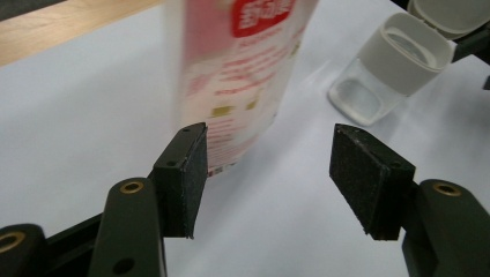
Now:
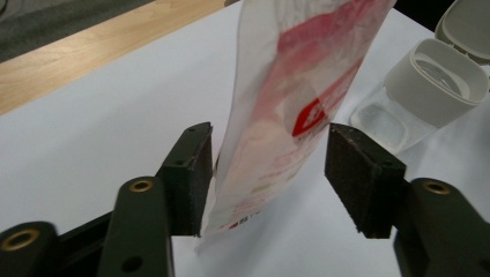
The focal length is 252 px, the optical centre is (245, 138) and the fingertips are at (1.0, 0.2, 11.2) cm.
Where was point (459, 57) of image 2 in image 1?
[428, 30]
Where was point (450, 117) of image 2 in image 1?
[417, 85]
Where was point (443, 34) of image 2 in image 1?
[415, 9]
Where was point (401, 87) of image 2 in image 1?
[375, 60]
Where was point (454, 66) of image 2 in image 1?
[422, 38]
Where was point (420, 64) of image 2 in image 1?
[392, 37]
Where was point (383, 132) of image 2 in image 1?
[359, 105]
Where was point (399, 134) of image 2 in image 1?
[374, 106]
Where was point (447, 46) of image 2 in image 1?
[418, 21]
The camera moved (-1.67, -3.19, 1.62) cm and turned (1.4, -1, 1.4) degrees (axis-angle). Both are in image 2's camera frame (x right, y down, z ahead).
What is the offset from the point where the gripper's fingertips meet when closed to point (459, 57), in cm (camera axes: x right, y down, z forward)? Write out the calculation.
Match in image 1: (428, 30)
Lens distortion: small
Corrected for the turn = (428, 30) rotated by (-1.4, 1, -1.4) degrees = (430, 31)
Disparity in x = 430 - 459 = -29 px
Pixels from centre = 430 - 245 = 185 px
Depth = (focal length * move right - pixels from centre * move ahead) / disparity = (252 * (-1.67) - 185 * 1.62) / (-29) = (-420.84 - 299.7) / (-29) = -720.54 / (-29) = 24.8 cm
Right of the camera ≈ 21.3 cm
Down from the camera ≈ -8.2 cm
From the fingertips = (right, down, depth) - fingertips = (21.3, -8.2, 24.8) - (1.0, 0.2, 11.2) = (20.3, -8.4, 13.6) cm
Is that point where the fingertips would close? no
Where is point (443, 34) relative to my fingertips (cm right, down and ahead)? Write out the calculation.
Match in image 1: (415, 9)
Lens distortion: small
Corrected for the turn = (415, 9) rotated by (-1.4, 1, -1.4) degrees = (416, 11)
Disparity in x = 416 - 443 = -27 px
Pixels from centre = 416 - 245 = 171 px
Depth = (focal length * move right - pixels from centre * move ahead) / disparity = (252 * (-1.67) - 171 * 1.62) / (-27) = (-420.84 - 277.02) / (-27) = -697.86 / (-27) = 25.8 cm
Right of the camera ≈ 20.5 cm
Down from the camera ≈ -10.9 cm
From the fingertips = (right, down, depth) - fingertips = (20.5, -10.9, 25.8) - (1.0, 0.2, 11.2) = (19.5, -11.1, 14.6) cm
Is that point where the fingertips would close? no
